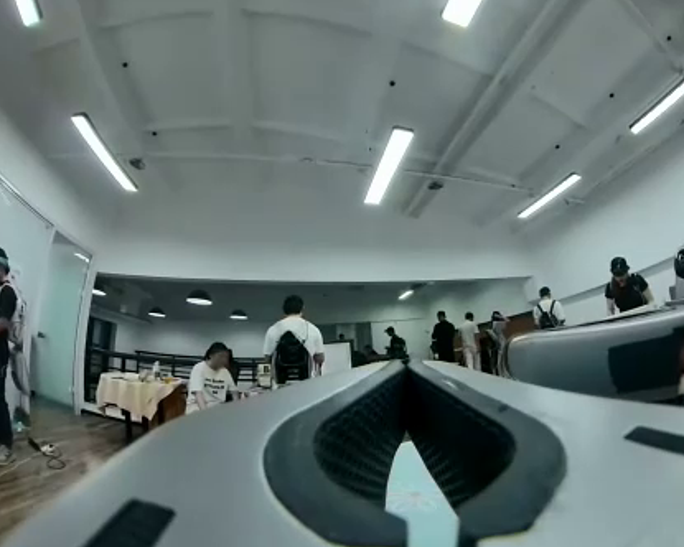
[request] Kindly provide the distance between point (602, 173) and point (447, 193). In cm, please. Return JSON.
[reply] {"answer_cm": 269.1}
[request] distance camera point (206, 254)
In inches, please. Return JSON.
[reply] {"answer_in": 144.1}
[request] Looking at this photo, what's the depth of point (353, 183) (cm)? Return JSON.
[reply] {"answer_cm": 383.3}
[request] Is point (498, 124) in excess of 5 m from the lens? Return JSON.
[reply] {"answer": false}
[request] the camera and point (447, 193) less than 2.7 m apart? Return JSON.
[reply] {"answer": false}
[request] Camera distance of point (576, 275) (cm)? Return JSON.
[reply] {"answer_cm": 337.1}
